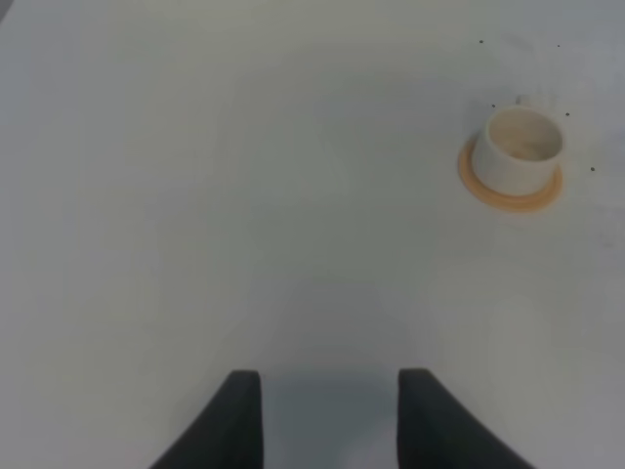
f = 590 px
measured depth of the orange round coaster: 41.1 centimeters
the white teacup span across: 5.3 centimeters
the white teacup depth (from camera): 41.6 centimeters
